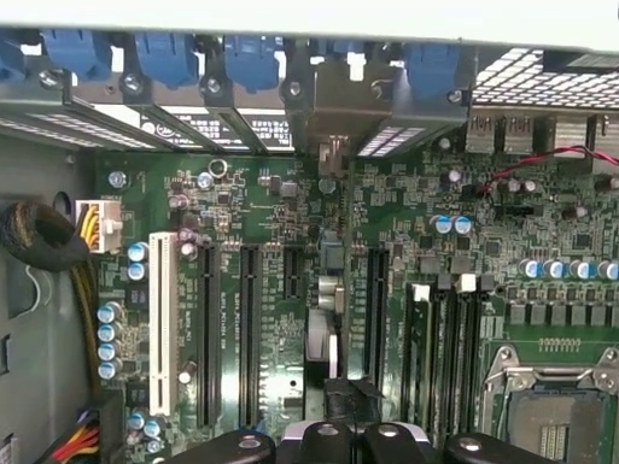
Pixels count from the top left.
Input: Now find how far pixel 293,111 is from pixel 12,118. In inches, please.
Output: 3.4 in
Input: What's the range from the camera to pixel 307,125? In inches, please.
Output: 5.7 in
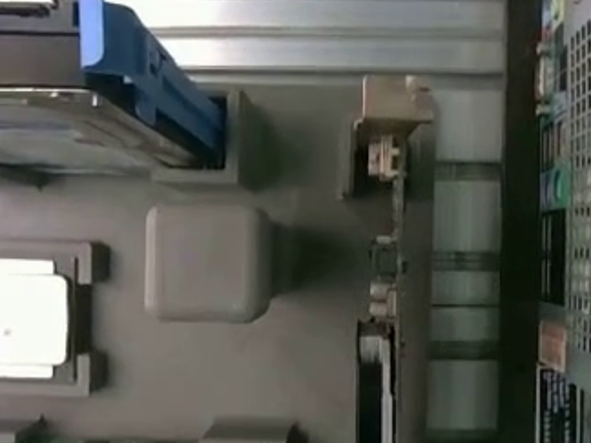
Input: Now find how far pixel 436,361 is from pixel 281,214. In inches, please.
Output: 3.7 in
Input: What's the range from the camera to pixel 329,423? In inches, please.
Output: 12.3 in
